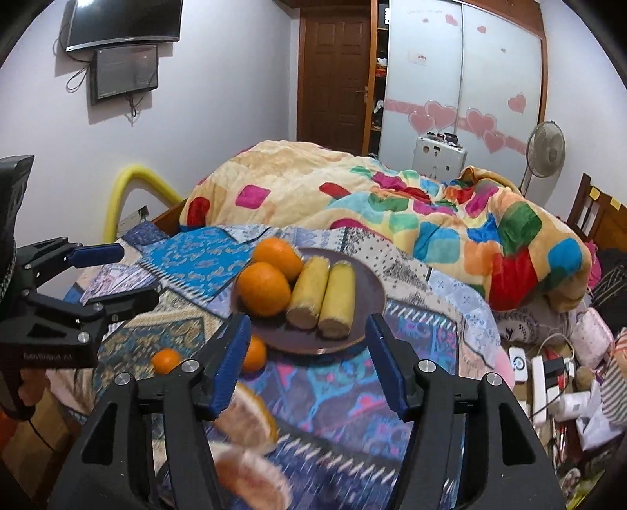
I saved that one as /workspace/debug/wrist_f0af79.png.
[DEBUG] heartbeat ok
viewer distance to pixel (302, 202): 618 mm
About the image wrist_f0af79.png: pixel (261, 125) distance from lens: 2095 mm
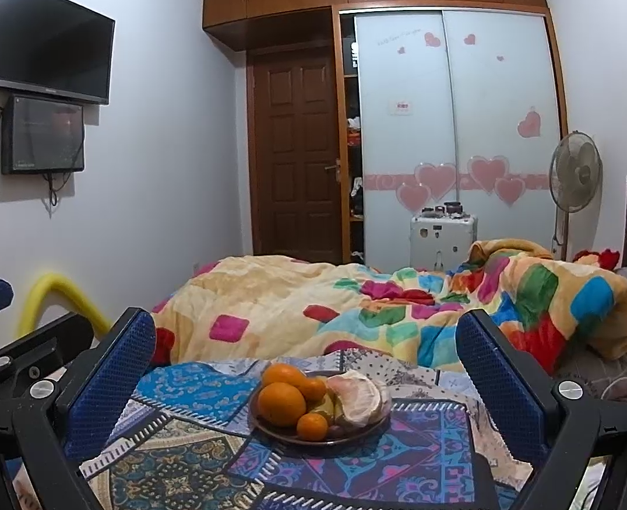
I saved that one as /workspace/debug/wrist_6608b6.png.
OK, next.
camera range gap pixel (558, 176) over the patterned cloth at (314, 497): 1181 mm
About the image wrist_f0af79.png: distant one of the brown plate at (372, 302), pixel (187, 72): pixel (187, 72)
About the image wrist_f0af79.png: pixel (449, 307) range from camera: 306 mm
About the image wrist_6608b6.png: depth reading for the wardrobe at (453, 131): 2071 mm
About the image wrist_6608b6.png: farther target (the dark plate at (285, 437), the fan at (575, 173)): the fan
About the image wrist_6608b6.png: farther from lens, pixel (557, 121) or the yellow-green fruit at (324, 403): pixel (557, 121)
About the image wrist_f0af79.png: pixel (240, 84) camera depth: 1588 mm
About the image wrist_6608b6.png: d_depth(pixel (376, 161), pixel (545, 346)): 1619 mm
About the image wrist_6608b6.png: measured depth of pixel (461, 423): 418 mm
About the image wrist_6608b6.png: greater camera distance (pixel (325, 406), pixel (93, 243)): pixel (93, 243)
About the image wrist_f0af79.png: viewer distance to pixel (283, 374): 225 mm
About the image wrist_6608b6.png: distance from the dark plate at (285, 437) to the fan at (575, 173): 1856 mm
